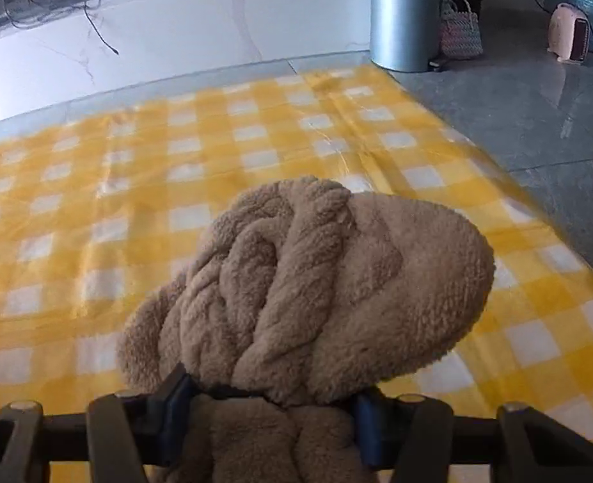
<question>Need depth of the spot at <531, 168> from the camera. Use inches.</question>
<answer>44.2</answer>
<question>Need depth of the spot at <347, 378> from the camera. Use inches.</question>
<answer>4.1</answer>
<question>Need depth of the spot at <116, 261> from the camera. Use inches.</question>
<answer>12.6</answer>
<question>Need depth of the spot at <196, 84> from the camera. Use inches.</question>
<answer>60.4</answer>
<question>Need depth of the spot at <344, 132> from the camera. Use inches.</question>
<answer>16.9</answer>
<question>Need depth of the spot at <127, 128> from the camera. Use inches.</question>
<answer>18.2</answer>
